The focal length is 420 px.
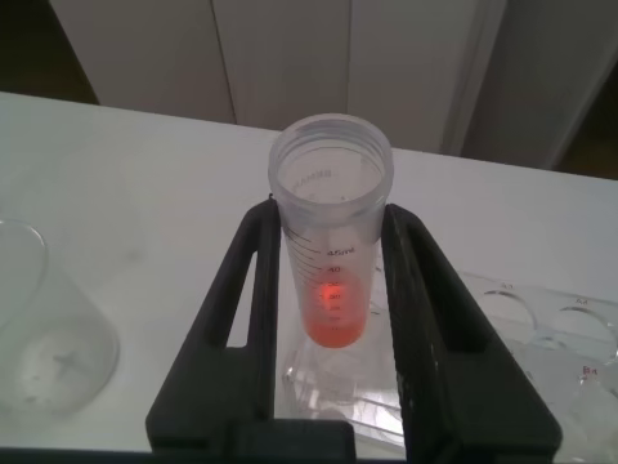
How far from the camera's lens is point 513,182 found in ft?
1.172

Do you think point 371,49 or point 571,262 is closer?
point 571,262

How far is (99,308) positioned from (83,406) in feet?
0.225

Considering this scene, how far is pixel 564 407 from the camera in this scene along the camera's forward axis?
18.9cm

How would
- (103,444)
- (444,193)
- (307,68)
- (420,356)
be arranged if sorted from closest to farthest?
(420,356)
(103,444)
(444,193)
(307,68)

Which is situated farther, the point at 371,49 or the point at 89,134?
the point at 371,49

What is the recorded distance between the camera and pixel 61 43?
2.103 meters

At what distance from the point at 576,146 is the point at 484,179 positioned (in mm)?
1310

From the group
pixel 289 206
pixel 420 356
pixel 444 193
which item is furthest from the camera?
pixel 444 193

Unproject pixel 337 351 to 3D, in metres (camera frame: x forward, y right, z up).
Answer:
(0.264, 0.018, -0.075)

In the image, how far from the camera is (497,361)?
0.076 metres

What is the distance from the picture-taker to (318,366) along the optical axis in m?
0.259

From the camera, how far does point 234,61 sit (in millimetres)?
1293

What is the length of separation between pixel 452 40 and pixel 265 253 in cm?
84.7

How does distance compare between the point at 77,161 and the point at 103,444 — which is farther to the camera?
the point at 77,161

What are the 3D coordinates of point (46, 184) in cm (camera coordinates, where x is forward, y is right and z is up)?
(37.8, -24.3, 4.4)

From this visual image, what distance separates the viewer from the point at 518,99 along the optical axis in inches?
40.99

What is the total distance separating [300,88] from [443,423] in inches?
51.89

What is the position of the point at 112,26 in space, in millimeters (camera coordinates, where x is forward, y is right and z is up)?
(1127, -539, 563)

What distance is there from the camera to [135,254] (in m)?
0.327

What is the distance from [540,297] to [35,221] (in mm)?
382

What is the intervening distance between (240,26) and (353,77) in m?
0.359

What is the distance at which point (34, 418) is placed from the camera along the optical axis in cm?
25.2
